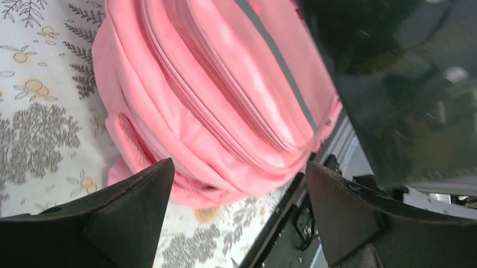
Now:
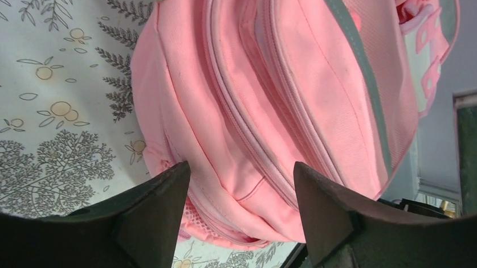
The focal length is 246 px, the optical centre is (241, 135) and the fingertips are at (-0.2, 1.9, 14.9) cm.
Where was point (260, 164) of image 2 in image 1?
[199, 112]
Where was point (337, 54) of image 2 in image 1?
[241, 26]
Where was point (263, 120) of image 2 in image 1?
[195, 76]
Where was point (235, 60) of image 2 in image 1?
[166, 29]
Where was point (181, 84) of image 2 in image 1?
[130, 49]
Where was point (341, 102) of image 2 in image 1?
[249, 58]
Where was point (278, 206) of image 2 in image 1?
[221, 152]
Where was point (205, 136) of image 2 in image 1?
[152, 90]
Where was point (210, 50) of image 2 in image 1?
[146, 22]
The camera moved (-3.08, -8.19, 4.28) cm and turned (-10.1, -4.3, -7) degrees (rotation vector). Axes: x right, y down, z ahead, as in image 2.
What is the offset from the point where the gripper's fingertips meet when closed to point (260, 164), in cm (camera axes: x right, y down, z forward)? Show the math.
Same point in image 1: (199, 112)
Lens distortion: small
With the camera's turn undone = (199, 112) rotated by (10.1, 4.3, 7) degrees = (223, 64)
Disparity in y = 64 − 164 = -100 px
Pixels from centre = 64 − 135 = -71 px
Depth = (focal length × move down − pixels from centre × move ahead) / disparity = (246 × (-8.19) − (-71) × 4.28) / (-100) = (-2014.74 − (-303.88)) / (-100) = -1710.86 / (-100) = 17.1 cm
Right of the camera = (x − centre x) × depth / focal length = (260 − 241) × 17.1 / 246 = 1.3 cm
Down from the camera = (y − centre y) × depth / focal length = (164 − 135) × 17.1 / 246 = 2.0 cm
Offset = (right, down, depth) − fingertips = (1.3, 2.0, 17.1) − (-0.2, 1.9, 14.9) = (1.5, 0.1, 2.2) cm
Between the fingers? maybe
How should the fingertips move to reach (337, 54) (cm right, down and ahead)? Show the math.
Same point in image 1: (241, 26)
Lens distortion: small
With the camera's turn undone = (241, 26) rotated by (10.1, 4.3, 7) degrees = (278, -29)
Disparity in y = -29 − 54 = -83 px
Pixels from centre = -29 − 135 = -164 px
Depth = (focal length × move down − pixels from centre × move ahead) / disparity = (246 × (-8.19) − (-164) × 4.28) / (-83) = (-2014.74 − (-701.92)) / (-83) = -1312.82 / (-83) = 15.8 cm
Right of the camera = (x − centre x) × depth / focal length = (337 − 241) × 15.8 / 246 = 6.2 cm
Down from the camera = (y − centre y) × depth / focal length = (54 − 135) × 15.8 / 246 = -5.2 cm
Offset = (right, down, depth) − fingertips = (6.2, -5.2, 15.8) − (-0.2, 1.9, 14.9) = (6.4, -7.1, 0.9) cm
Between the fingers? no
